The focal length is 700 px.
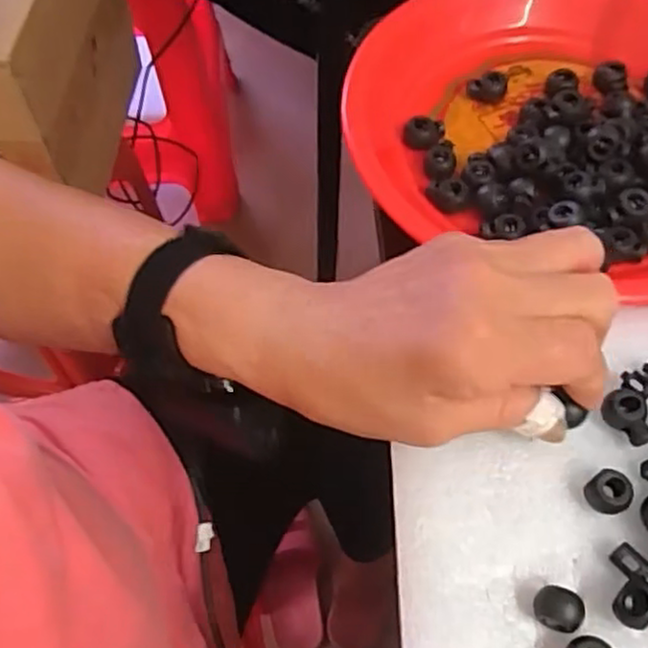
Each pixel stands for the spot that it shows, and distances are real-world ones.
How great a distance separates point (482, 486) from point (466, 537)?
0.022 m

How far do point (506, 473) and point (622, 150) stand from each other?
0.589 ft

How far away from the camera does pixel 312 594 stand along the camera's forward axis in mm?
940

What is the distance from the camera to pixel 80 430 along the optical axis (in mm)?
474

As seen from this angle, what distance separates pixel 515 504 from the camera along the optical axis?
28.4cm

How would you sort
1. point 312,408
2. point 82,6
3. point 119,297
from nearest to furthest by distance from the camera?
point 312,408 < point 119,297 < point 82,6

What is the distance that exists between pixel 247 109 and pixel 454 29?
1056mm

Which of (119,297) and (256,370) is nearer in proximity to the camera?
(256,370)

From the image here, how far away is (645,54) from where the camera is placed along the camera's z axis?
1.390 ft

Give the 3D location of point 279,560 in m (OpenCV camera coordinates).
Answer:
(-0.063, 0.331, 0.955)

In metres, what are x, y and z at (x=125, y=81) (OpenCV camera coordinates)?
(-0.225, -0.271, 0.797)

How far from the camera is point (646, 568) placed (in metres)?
0.264

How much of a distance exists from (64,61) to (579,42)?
1.461 ft

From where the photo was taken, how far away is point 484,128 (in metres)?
0.400

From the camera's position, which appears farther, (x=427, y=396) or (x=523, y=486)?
(x=523, y=486)

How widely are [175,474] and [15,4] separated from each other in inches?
15.28

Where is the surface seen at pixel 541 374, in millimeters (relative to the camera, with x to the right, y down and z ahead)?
(76, 18, 246)

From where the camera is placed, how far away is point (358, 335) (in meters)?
0.253

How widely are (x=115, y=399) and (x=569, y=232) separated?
35.5cm

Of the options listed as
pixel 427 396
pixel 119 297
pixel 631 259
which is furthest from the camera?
pixel 631 259

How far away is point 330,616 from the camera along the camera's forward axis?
3.065ft

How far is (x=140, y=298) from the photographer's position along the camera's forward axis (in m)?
0.306

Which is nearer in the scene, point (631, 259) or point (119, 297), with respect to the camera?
point (119, 297)
